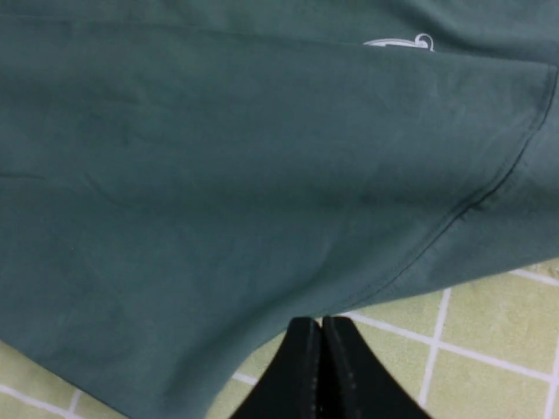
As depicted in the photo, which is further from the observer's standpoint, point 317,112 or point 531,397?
point 317,112

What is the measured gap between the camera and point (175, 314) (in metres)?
0.245

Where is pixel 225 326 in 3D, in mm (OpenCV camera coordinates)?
(-24, 53, 241)

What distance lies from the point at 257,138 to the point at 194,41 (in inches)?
2.65

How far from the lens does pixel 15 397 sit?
0.247 meters

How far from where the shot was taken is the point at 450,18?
267 mm

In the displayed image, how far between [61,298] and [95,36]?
14.2cm

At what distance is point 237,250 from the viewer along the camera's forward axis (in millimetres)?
250

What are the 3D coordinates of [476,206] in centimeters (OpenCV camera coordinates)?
(9.0, -0.1, 23.7)

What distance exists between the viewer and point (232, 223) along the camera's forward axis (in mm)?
254

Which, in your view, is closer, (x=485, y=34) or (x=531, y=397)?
(x=531, y=397)

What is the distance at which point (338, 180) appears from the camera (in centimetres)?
25.1

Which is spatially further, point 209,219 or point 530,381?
point 209,219

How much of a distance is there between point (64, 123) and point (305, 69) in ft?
0.421

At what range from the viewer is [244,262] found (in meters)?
0.248

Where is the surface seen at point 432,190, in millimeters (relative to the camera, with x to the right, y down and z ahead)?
(71, -9, 242)

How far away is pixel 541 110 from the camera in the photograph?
245 millimetres

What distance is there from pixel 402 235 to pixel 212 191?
0.307ft

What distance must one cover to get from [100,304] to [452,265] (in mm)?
163

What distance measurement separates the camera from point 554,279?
22.7cm

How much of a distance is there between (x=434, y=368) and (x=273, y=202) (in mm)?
104
